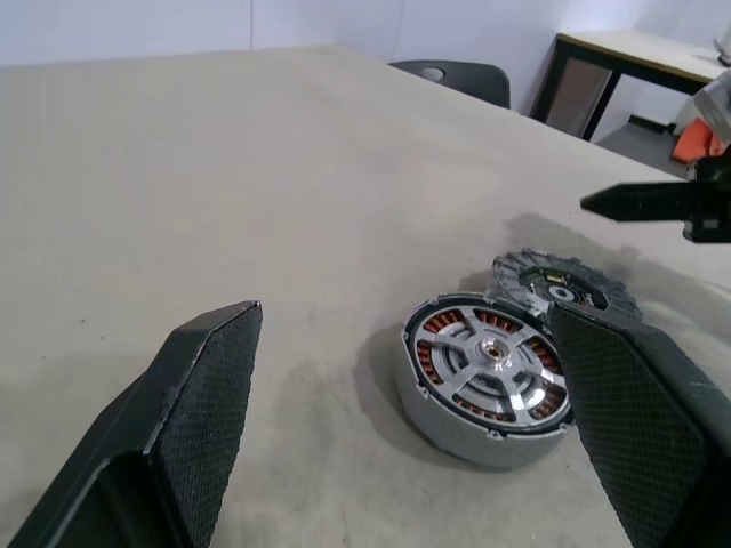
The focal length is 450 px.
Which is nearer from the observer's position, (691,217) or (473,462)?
(473,462)

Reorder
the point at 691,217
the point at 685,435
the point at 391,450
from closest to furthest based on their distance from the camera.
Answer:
the point at 685,435, the point at 391,450, the point at 691,217

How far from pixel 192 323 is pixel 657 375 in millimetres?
77

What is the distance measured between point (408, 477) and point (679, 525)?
13.5 cm

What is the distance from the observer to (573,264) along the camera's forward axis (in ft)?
0.882

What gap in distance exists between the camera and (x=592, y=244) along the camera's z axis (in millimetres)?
374

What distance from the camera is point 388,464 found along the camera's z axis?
0.623 feet

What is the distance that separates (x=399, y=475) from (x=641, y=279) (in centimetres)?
26.4

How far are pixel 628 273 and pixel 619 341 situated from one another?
31.4 cm

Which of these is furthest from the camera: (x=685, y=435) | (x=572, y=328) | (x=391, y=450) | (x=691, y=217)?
(x=691, y=217)

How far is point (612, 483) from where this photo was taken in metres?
0.078

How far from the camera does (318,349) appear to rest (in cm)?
23.3

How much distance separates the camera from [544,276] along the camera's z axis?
25.7cm

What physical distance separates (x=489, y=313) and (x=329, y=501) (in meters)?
0.115

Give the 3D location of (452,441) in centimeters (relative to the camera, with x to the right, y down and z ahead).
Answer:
(3.5, 6.7, 18.6)

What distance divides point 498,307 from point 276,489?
0.133 meters

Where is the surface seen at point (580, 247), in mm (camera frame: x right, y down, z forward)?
(174, -26, 368)

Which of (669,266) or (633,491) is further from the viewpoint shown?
(669,266)

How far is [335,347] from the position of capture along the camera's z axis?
9.31 inches

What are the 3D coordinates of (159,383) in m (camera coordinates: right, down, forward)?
(-0.030, 0.015, 0.065)

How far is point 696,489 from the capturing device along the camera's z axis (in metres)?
0.059

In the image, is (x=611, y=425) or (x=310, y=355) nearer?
(x=611, y=425)

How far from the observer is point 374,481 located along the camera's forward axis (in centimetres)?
18.3
